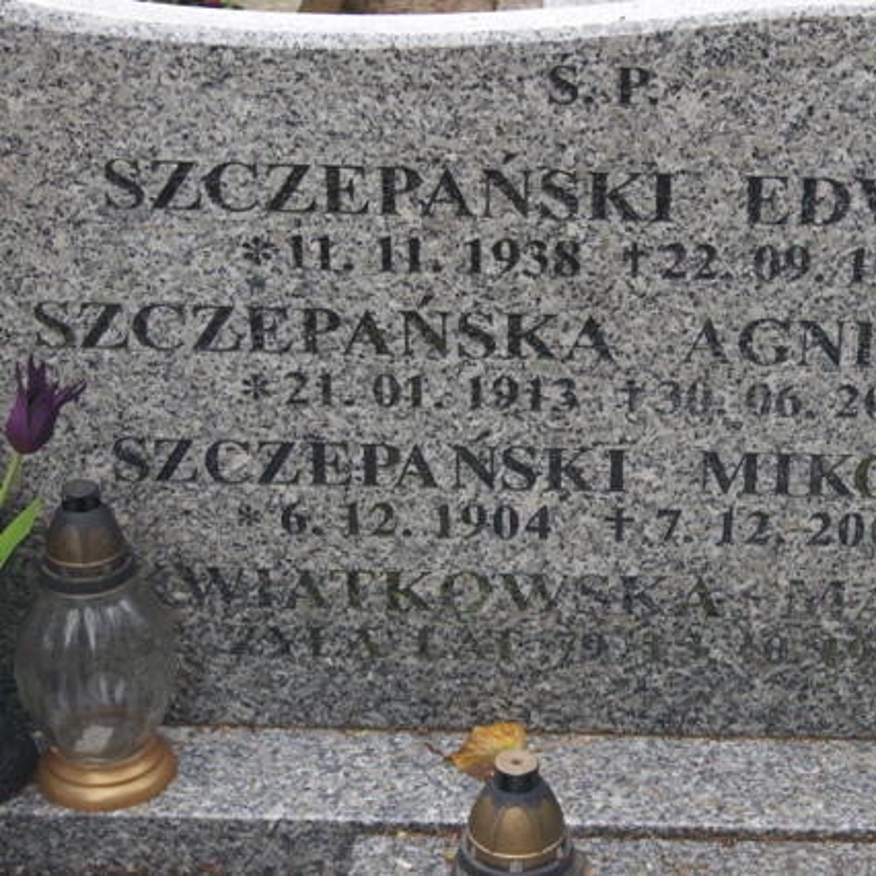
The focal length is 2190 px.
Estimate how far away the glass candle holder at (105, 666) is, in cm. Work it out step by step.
Edge pixels: (95, 483), (95, 811)
Real size ≈ 27.3 cm
Size in pixels = 811 − 483 = 328 px
Depth = focal length × real size ÷ size in pixels = 2190 × 27.3 ÷ 328 = 182.3 cm
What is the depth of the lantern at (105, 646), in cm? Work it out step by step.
Edge pixels: (87, 480), (87, 811)
Real size ≈ 27.5 cm
Size in pixels = 811 − 480 = 331 px
Depth = focal length × real size ÷ size in pixels = 2190 × 27.5 ÷ 331 = 181.9 cm
